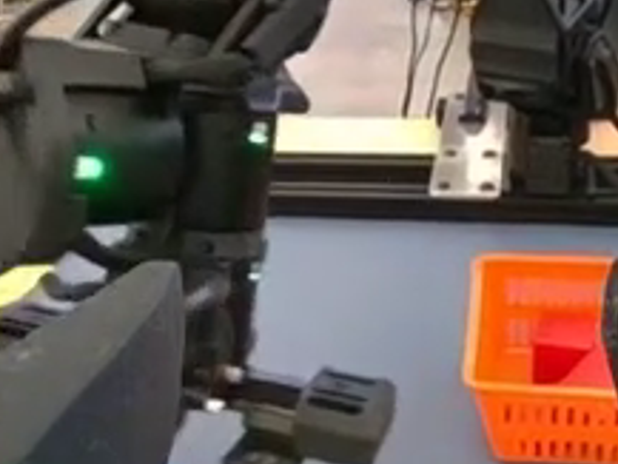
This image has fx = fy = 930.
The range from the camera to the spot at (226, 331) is 346 millimeters.
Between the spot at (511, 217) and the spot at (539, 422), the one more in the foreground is the spot at (539, 422).
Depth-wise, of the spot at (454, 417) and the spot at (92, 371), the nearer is the spot at (92, 371).
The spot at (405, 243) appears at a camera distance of 645 millimeters.
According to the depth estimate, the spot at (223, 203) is 346 millimeters from the camera.
